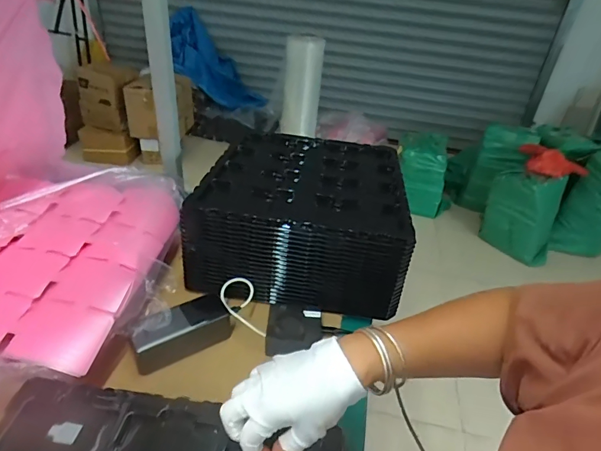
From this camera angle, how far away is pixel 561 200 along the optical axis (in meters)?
2.11

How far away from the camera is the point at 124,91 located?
2322mm

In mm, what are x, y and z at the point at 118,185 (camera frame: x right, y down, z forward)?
(-321, -70, 722)

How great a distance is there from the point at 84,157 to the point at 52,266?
2.36 meters

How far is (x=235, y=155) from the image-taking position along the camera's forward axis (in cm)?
77.1

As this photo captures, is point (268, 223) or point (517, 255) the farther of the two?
point (517, 255)

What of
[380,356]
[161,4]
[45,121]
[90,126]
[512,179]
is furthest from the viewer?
[90,126]

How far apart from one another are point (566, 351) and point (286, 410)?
22.6 centimetres

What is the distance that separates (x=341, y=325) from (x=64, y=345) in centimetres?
38.4

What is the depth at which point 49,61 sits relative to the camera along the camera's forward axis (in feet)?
2.33

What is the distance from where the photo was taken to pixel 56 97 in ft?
2.50

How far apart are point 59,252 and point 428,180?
2.24 meters

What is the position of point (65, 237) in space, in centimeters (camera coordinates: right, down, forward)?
(-34.3, 1.7, 60.0)

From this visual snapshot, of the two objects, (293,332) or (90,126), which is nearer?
(293,332)

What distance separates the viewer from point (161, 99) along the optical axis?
0.72 m

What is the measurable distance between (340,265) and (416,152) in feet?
6.33

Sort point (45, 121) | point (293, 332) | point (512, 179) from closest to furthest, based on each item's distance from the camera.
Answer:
point (293, 332) < point (45, 121) < point (512, 179)

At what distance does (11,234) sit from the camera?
0.58 m

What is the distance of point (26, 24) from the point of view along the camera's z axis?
2.056ft

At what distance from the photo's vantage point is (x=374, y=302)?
62.8 cm

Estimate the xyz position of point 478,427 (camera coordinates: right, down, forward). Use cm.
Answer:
(56.9, 64.5, 131.4)

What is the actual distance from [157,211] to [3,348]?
0.31m
